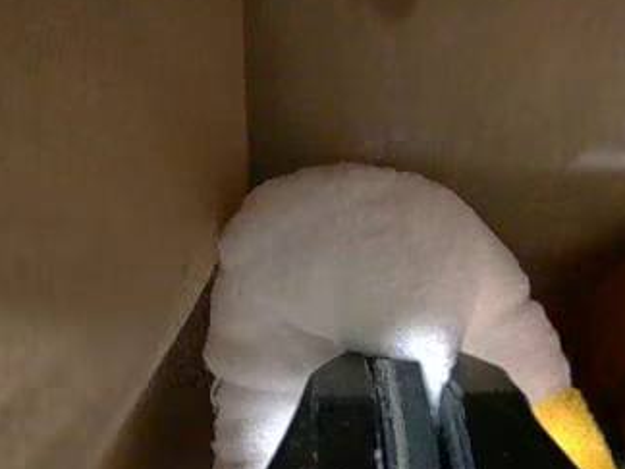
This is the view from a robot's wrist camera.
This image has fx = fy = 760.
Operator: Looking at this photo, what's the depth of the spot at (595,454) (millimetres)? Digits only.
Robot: 109
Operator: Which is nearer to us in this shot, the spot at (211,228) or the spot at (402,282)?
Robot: spot at (402,282)
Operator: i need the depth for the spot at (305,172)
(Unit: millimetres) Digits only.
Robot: 110
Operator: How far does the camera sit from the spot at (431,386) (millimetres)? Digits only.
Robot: 85
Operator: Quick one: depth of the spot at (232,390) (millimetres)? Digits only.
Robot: 103
